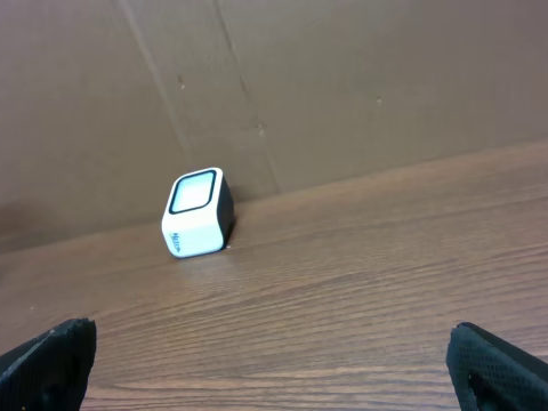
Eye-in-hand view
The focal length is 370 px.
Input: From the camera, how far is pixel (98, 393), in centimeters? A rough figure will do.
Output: 36 centimeters.
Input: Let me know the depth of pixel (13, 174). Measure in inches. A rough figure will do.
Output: 30 inches.
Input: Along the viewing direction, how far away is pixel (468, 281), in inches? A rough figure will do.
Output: 13 inches.
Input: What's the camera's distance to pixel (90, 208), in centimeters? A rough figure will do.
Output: 76 centimeters.
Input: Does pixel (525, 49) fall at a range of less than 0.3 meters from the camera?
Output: No.
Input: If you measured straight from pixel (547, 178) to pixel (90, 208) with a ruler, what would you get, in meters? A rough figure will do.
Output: 0.78 meters.
